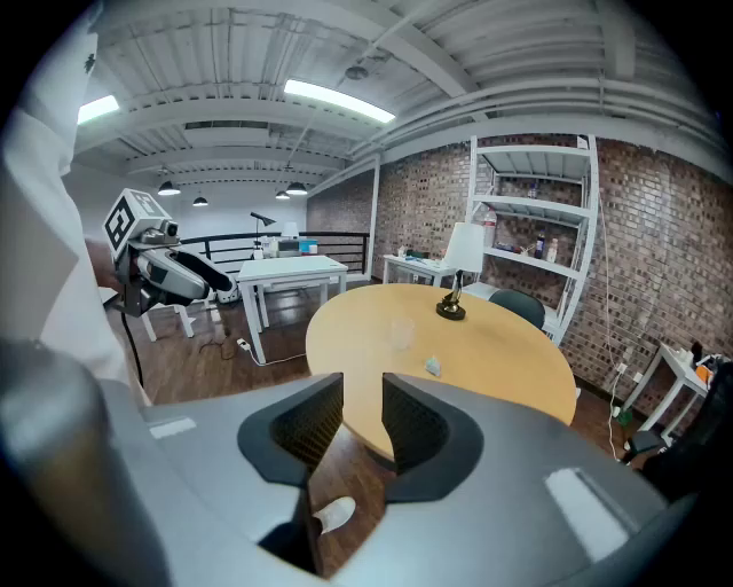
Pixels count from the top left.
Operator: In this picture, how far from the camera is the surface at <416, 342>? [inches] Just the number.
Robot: 20.5
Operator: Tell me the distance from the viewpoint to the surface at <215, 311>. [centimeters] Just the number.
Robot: 195.7
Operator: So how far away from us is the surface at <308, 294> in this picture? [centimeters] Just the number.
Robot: 280.4
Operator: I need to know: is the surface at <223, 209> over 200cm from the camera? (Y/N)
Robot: Y
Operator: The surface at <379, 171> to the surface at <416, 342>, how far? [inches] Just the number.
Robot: 141.4
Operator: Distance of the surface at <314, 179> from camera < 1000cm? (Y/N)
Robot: Y
